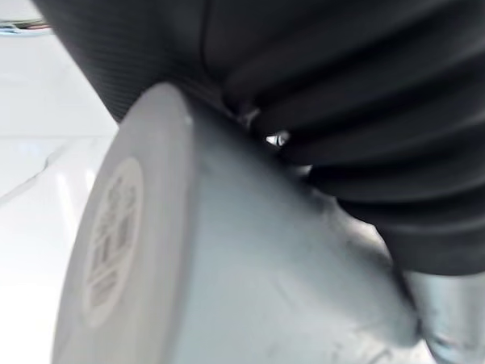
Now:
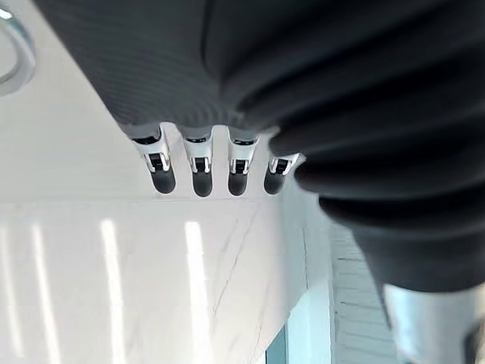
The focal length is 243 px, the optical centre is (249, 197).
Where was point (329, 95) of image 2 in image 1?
on the gripper
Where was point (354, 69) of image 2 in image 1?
on the gripper
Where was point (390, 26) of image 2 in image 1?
on the gripper
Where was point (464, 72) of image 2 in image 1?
on the gripper
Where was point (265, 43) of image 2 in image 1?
on the gripper
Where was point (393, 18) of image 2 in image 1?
on the gripper
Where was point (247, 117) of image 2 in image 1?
on the gripper
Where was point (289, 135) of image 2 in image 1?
on the gripper
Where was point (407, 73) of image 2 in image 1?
on the gripper
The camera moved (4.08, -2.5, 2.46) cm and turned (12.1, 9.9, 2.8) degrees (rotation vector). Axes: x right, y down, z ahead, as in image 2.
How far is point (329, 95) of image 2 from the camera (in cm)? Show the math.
Match in image 1: it moves with the camera, so can't triangulate
Depth by eye ≈ 5.4 cm
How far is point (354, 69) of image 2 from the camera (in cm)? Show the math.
Match in image 1: it moves with the camera, so can't triangulate
Depth by eye ≈ 4.9 cm
